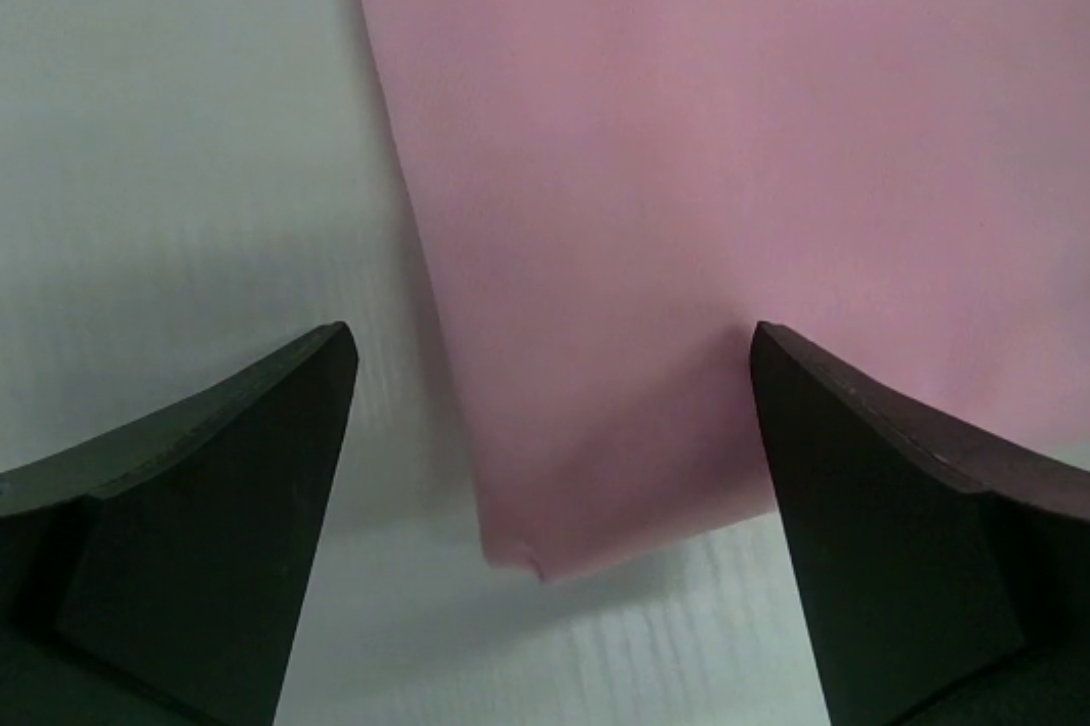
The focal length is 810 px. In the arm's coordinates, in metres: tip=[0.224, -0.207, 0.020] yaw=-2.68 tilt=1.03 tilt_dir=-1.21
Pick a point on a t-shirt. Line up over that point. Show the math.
T-shirt: at (780, 52)
Spot straight below the gripper: (526, 357)
Gap right in the picture ~ 0.053 m
Gap up in the picture ~ 0.064 m
Picture right, in the arm's axes = (cos(yaw), sin(yaw)) = (cos(-2.68), sin(-2.68)) = (-0.895, -0.445)
Picture up, in the arm's axes = (-sin(yaw), cos(yaw)) = (0.445, -0.895)
Move = gap right * picture right + gap up * picture up = 0.053 * (-0.895, -0.445) + 0.064 * (0.445, -0.895) = (-0.019, -0.081) m
Goal = tip + move = (0.224, -0.207) + (-0.019, -0.081) = (0.205, -0.288) m
Distance to move = sqrt((-0.019)**2 + (-0.081)**2) = 0.083 m
Lined up before moving (within 0.02 m)? 0.083 >= 0.02, so no
